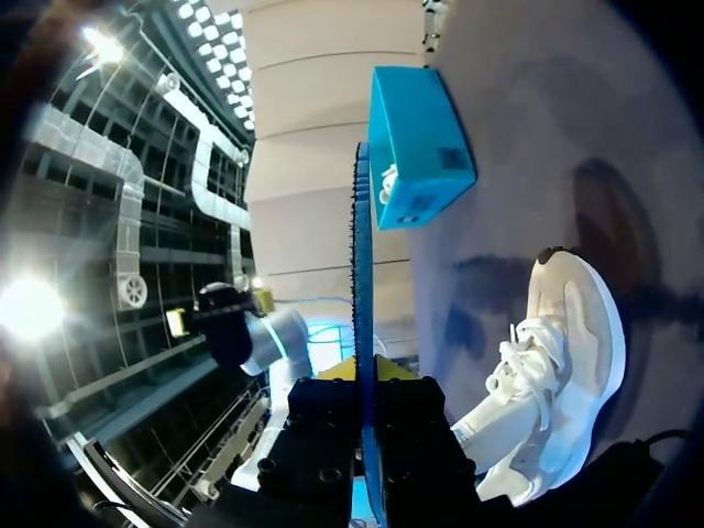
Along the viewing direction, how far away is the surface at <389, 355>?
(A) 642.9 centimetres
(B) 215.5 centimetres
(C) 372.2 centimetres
(B) 215.5 centimetres

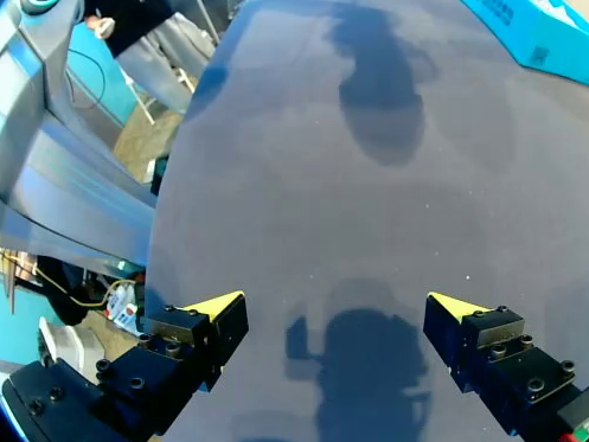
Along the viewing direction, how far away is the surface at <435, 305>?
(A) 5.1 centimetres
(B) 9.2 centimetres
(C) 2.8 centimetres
(B) 9.2 centimetres

